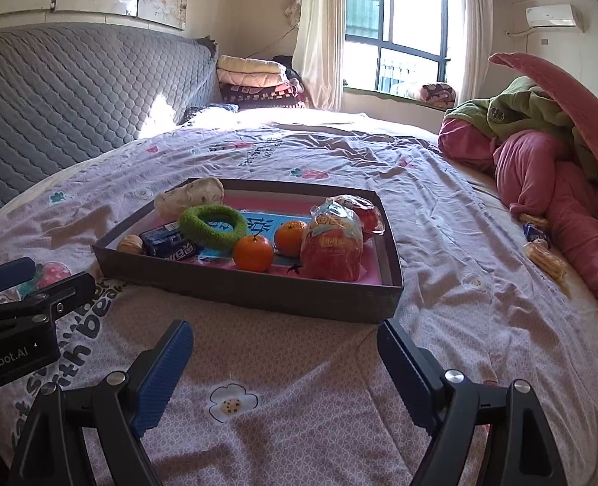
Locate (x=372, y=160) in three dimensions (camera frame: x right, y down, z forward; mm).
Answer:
(189, -211, 642)

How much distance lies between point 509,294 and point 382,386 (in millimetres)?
203

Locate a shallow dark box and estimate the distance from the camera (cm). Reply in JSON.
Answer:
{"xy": [246, 289], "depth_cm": 20.5}

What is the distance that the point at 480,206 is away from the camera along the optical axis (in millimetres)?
450

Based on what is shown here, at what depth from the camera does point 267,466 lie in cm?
10.7

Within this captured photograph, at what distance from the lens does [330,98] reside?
7.732 feet

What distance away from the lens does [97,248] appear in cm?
21.6

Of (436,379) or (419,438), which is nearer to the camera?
(436,379)

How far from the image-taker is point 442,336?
0.19 meters

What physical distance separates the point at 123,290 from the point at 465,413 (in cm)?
25.9

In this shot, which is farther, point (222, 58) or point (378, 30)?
point (378, 30)

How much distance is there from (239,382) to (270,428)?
0.133ft

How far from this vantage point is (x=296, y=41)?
2159 millimetres

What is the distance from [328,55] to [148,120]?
6.590ft

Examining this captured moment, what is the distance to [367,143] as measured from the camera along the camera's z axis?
0.79 metres

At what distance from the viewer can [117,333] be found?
171 millimetres

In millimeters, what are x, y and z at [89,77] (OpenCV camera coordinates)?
(-719, -593, 571)

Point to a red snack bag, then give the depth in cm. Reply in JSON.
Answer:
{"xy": [333, 246], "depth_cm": 21.5}

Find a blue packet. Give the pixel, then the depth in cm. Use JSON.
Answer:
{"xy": [168, 244], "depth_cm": 24.0}

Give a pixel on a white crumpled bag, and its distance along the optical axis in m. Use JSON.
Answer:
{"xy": [190, 198], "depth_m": 0.298}

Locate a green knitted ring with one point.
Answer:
(213, 226)

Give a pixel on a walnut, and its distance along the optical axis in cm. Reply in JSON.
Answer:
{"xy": [130, 245], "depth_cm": 22.9}

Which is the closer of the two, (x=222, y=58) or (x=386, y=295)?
(x=386, y=295)
